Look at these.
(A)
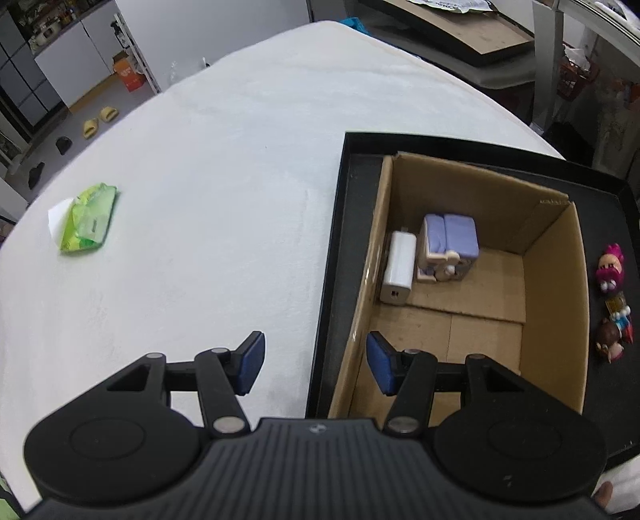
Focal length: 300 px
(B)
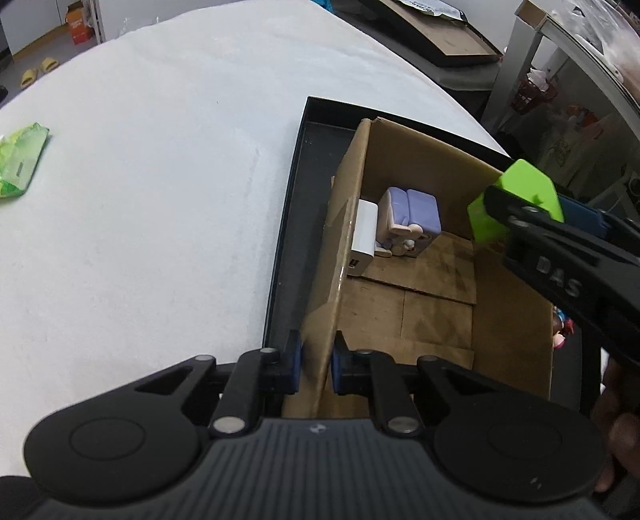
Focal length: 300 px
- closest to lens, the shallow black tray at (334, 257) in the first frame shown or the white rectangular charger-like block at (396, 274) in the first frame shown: the white rectangular charger-like block
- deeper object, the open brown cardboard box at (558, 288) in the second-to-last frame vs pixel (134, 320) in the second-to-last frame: pixel (134, 320) in the second-to-last frame
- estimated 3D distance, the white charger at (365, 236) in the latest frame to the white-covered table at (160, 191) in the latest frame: 18 centimeters
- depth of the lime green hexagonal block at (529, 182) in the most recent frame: 14 centimeters
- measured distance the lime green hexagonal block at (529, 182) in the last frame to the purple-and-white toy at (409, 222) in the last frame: 9 centimeters
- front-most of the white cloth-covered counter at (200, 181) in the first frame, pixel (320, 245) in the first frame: pixel (320, 245) in the first frame
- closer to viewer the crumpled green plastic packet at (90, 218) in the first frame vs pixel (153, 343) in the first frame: pixel (153, 343) in the first frame
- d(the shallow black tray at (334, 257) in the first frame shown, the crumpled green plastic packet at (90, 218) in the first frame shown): 33 centimeters
